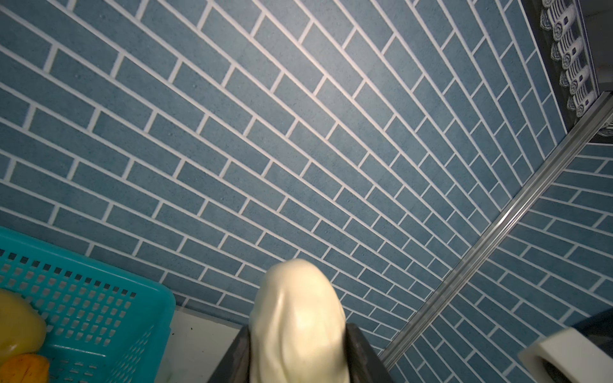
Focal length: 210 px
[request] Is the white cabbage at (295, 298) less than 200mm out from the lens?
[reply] yep
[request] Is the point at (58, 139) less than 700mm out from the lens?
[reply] yep
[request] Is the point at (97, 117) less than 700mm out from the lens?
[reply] yep
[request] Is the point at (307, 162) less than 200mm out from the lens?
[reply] nope
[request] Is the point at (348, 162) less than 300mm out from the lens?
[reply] nope
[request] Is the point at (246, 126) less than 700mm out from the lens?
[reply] yep
